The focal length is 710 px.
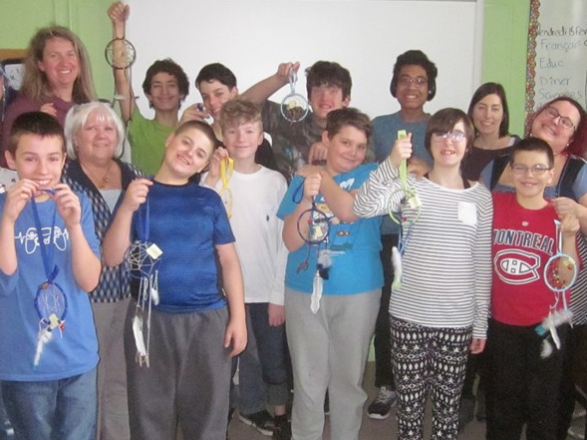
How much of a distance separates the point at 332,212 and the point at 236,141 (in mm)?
457

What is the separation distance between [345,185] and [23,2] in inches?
105

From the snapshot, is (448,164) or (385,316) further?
(385,316)

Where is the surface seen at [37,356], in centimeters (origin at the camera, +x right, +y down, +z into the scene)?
(-72, 39, 199)

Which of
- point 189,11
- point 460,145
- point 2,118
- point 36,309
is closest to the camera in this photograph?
point 36,309

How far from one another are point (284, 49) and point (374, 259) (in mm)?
2008

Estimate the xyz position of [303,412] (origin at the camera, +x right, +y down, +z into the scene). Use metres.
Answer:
(0.04, 0.73, 2.65)

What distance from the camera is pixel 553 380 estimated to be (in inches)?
98.4

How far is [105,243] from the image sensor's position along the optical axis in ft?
7.39

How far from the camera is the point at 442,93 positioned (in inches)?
168

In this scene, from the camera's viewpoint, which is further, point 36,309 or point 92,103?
point 92,103

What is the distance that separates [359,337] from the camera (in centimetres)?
256

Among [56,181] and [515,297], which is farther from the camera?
[515,297]

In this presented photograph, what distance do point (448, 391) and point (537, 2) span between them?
2.74 metres

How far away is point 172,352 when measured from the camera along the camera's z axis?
2323mm

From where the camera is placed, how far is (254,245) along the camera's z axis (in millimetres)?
2727

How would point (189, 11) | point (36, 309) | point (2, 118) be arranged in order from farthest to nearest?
point (189, 11)
point (2, 118)
point (36, 309)

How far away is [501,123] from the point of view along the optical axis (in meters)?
3.02

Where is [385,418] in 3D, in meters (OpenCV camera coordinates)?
(0.45, 0.97, 3.42)

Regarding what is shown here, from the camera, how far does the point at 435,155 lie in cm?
245

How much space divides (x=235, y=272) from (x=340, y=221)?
1.35ft

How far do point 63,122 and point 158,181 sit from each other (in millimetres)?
687

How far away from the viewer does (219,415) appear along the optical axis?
7.82 feet
